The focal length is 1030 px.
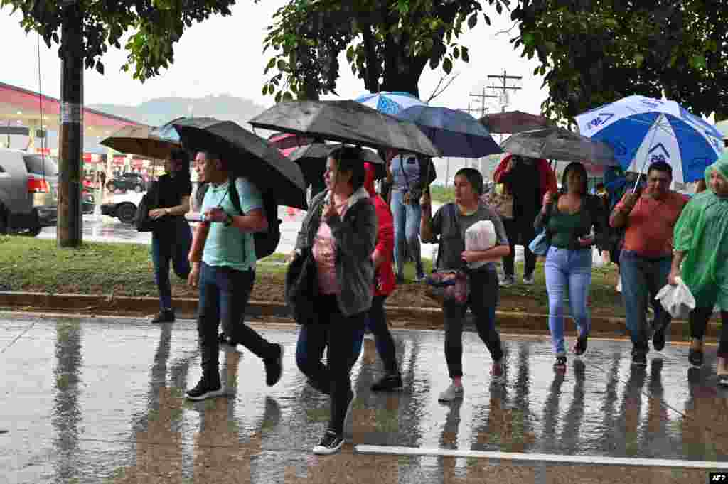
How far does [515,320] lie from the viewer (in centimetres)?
1112

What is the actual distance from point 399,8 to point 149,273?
421 cm

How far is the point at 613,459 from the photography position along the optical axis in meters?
5.70

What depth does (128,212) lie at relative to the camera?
83.0ft

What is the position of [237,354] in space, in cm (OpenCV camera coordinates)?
(-104, 92, 845)

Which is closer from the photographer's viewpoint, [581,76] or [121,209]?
[581,76]

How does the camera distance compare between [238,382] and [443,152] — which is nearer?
[238,382]

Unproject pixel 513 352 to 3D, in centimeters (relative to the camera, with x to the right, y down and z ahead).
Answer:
(136, 101, 931)

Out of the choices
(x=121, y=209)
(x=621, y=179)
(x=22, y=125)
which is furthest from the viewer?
(x=22, y=125)

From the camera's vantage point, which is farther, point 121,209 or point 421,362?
point 121,209

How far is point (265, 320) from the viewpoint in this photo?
10820 millimetres

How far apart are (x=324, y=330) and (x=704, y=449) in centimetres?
235

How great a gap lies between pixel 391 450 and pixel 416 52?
6652 millimetres

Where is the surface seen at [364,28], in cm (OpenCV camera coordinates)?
(0, -255, 1229)

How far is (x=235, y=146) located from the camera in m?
6.15

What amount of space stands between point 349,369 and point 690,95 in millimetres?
13881

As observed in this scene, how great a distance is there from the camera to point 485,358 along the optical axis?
349 inches

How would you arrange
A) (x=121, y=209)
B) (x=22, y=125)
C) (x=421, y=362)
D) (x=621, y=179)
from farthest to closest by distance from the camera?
1. (x=22, y=125)
2. (x=121, y=209)
3. (x=621, y=179)
4. (x=421, y=362)

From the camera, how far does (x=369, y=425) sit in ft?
20.5

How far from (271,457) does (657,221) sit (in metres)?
4.48

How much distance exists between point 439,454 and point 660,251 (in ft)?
12.4

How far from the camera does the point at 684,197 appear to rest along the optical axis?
28.3 feet

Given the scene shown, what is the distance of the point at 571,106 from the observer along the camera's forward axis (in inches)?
646
